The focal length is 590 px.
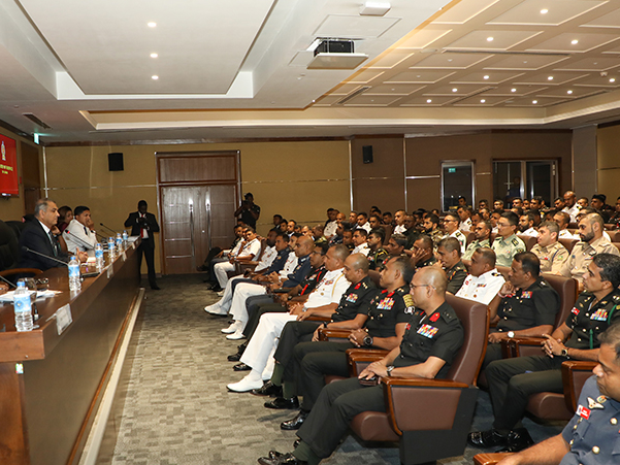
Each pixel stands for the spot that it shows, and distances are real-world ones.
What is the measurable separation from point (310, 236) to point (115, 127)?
6556mm

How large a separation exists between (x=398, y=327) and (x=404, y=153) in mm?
10929

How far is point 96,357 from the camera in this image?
13.5 feet

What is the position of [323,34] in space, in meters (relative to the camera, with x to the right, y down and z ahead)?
(0.12, -1.85, 5.60)

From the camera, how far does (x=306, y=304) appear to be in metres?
5.02

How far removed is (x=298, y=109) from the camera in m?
10.8

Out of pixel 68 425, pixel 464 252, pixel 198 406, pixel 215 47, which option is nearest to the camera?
pixel 68 425

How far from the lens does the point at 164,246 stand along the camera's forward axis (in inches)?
533

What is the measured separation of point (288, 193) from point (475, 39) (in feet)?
23.5

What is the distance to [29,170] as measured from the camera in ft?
37.4

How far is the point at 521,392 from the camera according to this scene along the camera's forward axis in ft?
10.4

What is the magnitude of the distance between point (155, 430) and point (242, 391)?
0.91 metres

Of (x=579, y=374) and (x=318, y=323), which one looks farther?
(x=318, y=323)

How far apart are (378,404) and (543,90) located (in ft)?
31.8

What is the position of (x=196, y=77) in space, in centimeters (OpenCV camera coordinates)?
(-141, -192, 742)

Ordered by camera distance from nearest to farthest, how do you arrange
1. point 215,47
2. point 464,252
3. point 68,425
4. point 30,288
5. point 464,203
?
point 68,425 < point 30,288 < point 215,47 < point 464,252 < point 464,203

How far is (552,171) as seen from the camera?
14.8 meters

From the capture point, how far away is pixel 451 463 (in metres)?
3.29

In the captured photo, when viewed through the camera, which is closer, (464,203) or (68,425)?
(68,425)

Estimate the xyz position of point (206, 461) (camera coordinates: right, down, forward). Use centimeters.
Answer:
(-59, 132, 334)

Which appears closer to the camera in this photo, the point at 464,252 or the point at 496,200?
the point at 464,252

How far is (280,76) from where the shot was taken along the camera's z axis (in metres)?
7.39

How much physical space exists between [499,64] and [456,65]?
697 millimetres
